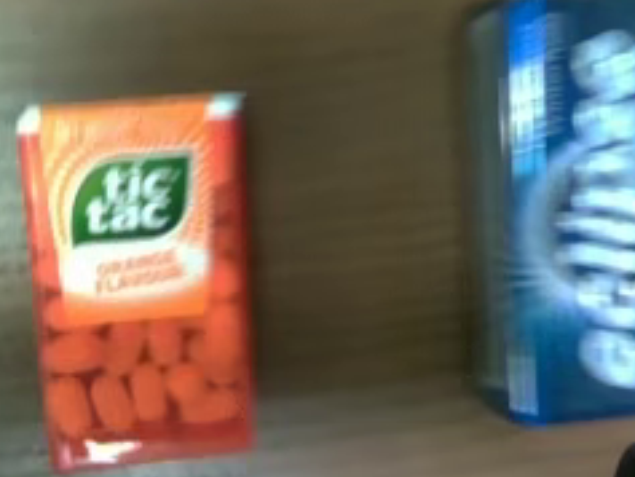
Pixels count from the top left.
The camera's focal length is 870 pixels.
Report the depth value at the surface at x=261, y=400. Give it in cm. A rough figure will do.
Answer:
approx. 18 cm
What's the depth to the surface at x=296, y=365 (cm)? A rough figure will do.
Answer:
approx. 18 cm
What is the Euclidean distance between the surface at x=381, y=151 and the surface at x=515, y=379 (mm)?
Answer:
approx. 50 mm
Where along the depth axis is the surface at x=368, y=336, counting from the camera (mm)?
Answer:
approx. 181 mm
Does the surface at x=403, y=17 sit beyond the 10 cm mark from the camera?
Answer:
yep
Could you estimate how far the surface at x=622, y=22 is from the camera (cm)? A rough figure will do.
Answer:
approx. 16 cm
